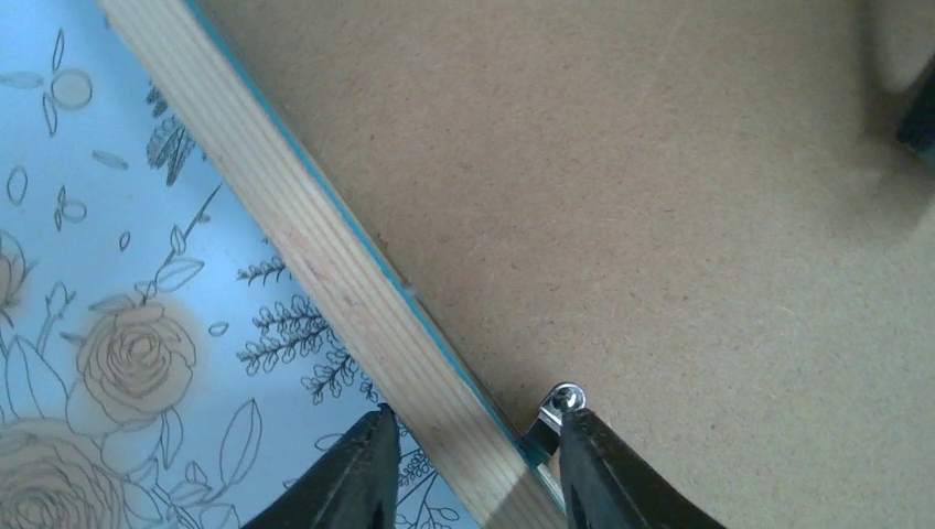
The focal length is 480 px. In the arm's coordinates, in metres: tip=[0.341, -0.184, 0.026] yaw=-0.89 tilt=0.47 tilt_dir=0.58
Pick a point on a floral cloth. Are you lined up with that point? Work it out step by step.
Floral cloth: at (186, 386)
Spot straight below the gripper: (478, 435)
Error right in the picture ~ -0.067 m
Error up in the picture ~ 0.008 m
Picture right, in the arm's axes = (cos(yaw), sin(yaw)) = (cos(-0.89), sin(-0.89)) = (0.629, -0.777)
Picture up, in the arm's axes = (-sin(yaw), cos(yaw)) = (0.777, 0.629)
Move = error right * picture right + error up * picture up = -0.067 * (0.629, -0.777) + 0.008 * (0.777, 0.629) = (-0.036, 0.057) m
New position = tip + move = (0.341, -0.184) + (-0.036, 0.057) = (0.305, -0.127) m
Length of the move = sqrt((-0.036)**2 + 0.057**2) = 0.067 m
Lined up (within 0.02 m)? 0.067 >= 0.02, so no
